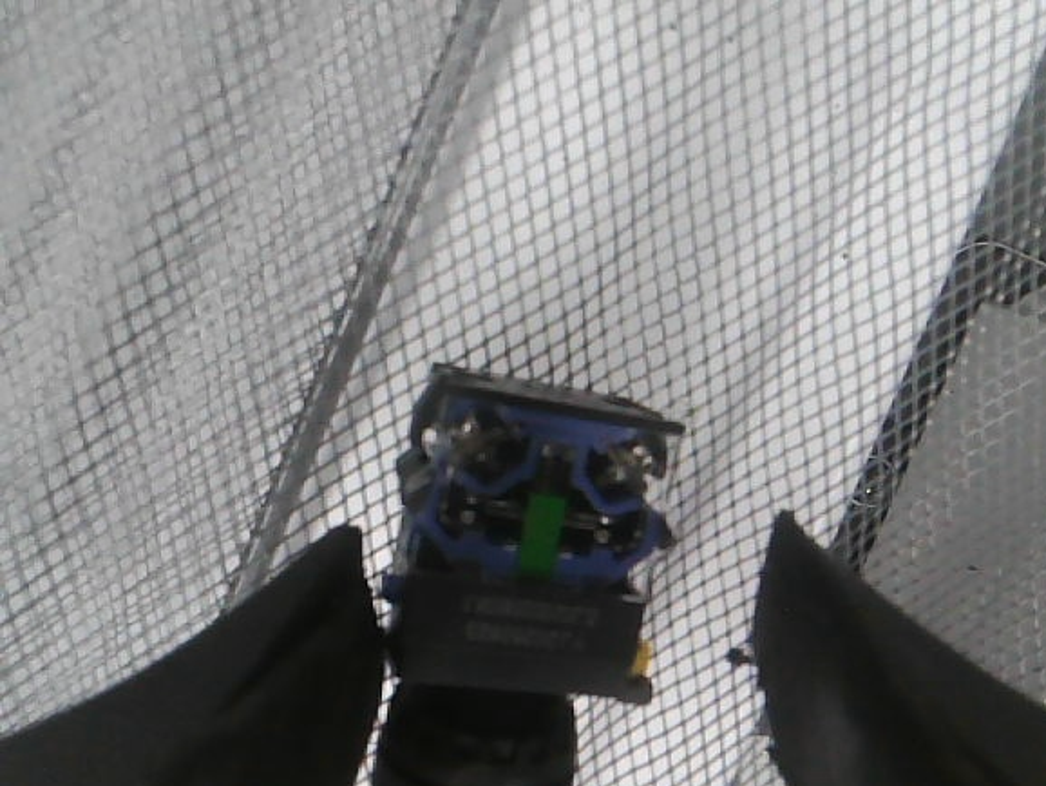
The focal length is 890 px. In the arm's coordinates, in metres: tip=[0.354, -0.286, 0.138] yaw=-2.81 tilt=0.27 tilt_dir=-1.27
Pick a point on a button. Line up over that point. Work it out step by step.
Button: pixel (538, 526)
Where the gripper would land: (576, 645)
Offset right in the image ≈ -0.005 m
Offset up in the image ≈ 0.016 m
Image right, in the arm's axes = (cos(yaw), sin(yaw)) = (cos(-2.81), sin(-2.81)) = (-0.946, -0.326)
Image up, in the arm's axes = (-sin(yaw), cos(yaw)) = (0.326, -0.946)
Move = offset right · image right + offset up · image up = -0.005 · (-0.946, -0.326) + 0.016 · (0.326, -0.946) = (0.010, -0.014) m
Target = tip + move = (0.354, -0.286) + (0.010, -0.014) = (0.364, -0.300) m
Distance to move = √(0.010² + (-0.014)²) = 0.017 m
Lined up before the move (within 0.02 m)? 0.017 < 0.02, so yes
